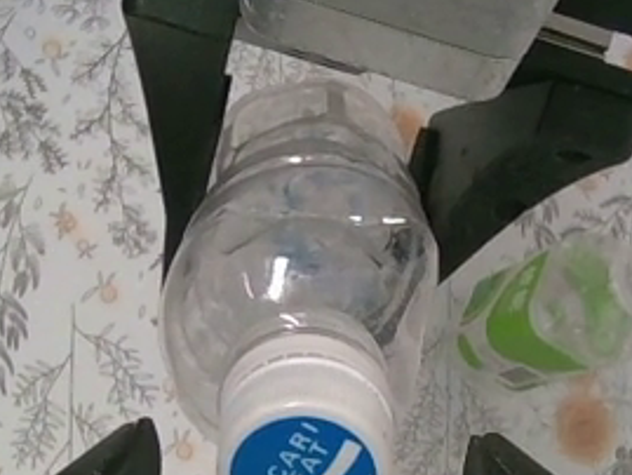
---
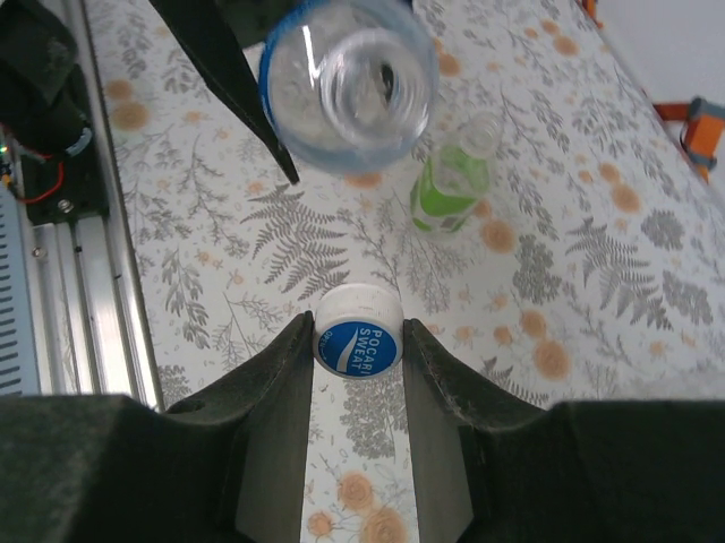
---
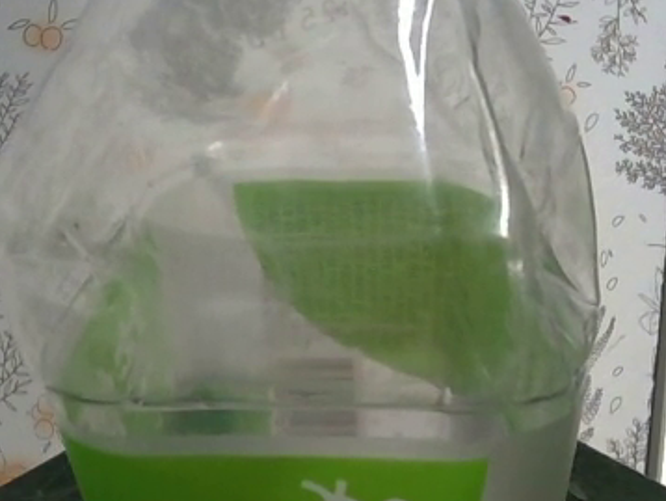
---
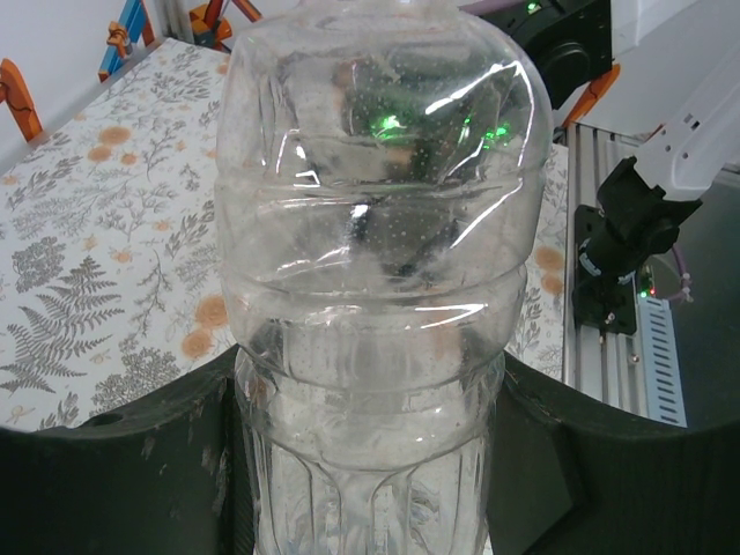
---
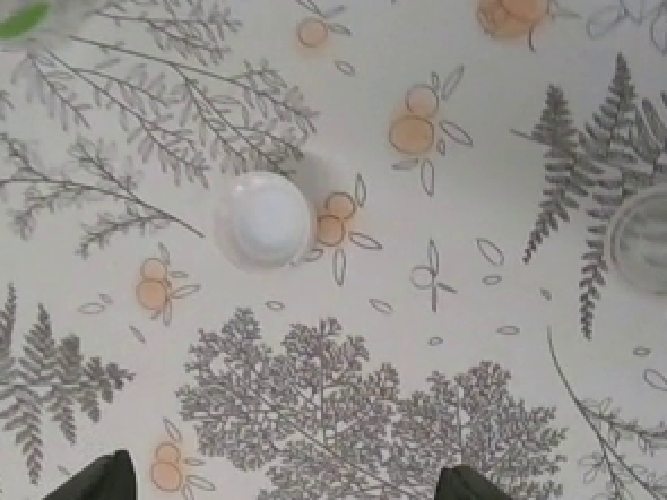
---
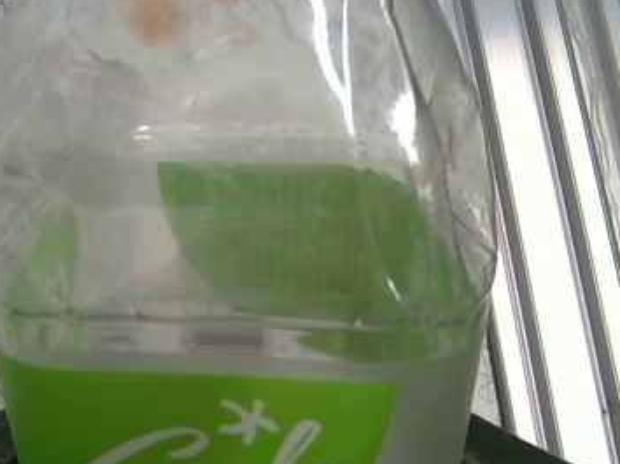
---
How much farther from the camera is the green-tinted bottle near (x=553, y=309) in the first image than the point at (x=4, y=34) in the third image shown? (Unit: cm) 13.3 centimetres
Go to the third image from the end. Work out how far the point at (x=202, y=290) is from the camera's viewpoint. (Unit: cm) 49.2 centimetres
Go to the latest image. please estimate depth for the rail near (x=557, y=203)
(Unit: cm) 33.8 centimetres
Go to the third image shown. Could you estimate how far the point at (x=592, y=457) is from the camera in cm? 9.5 centimetres
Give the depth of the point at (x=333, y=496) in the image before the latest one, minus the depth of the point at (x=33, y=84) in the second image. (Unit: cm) -8.5 centimetres
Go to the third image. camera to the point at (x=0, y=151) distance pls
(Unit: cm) 30.3 centimetres
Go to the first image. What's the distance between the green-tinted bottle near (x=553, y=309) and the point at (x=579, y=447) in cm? 14.7 centimetres
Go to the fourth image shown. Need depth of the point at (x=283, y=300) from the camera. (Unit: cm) 7.8 centimetres
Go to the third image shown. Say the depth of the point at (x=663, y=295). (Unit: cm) 28.7 centimetres
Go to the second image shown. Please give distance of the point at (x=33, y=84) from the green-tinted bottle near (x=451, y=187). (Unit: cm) 35.7 centimetres
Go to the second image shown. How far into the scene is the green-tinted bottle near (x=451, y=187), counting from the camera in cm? 40.1 centimetres
